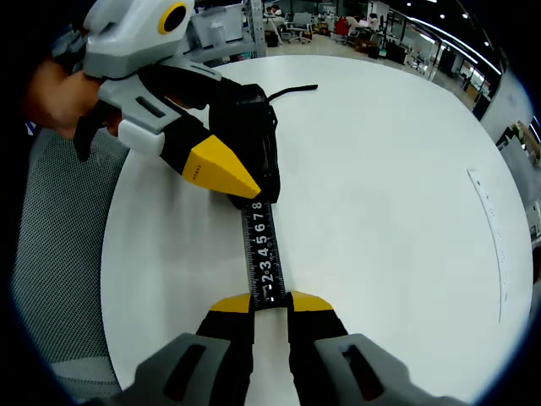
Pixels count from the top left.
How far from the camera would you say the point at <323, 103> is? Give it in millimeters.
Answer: About 226 millimeters from the camera.
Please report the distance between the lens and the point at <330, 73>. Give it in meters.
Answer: I'd say 0.286 meters.
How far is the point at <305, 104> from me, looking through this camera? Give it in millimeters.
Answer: I'd estimate 225 millimeters.
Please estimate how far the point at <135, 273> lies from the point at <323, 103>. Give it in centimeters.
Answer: I get 32.5 centimeters.
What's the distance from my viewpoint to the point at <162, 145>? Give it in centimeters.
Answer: 8.4 centimeters or so.
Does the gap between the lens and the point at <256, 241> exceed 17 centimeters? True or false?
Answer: false
